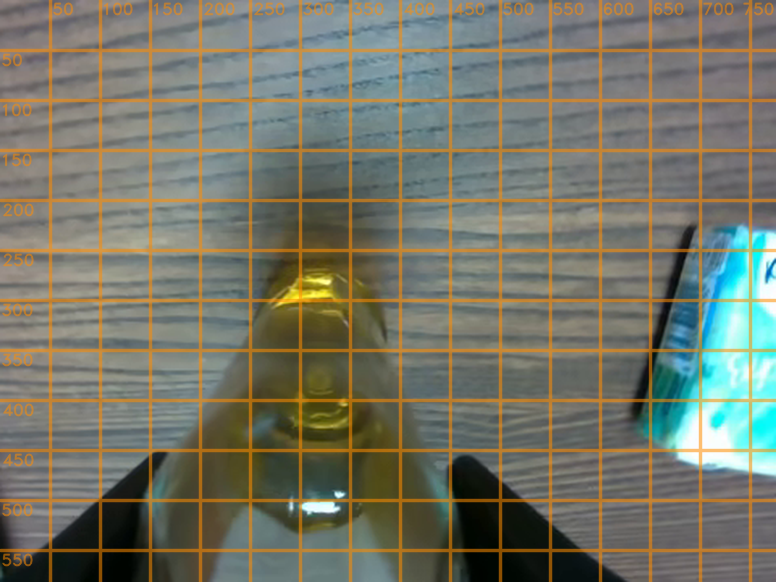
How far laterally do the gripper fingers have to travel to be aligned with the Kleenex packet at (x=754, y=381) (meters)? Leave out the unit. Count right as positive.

0.132

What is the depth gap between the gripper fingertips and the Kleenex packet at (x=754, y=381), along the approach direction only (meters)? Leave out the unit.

0.064

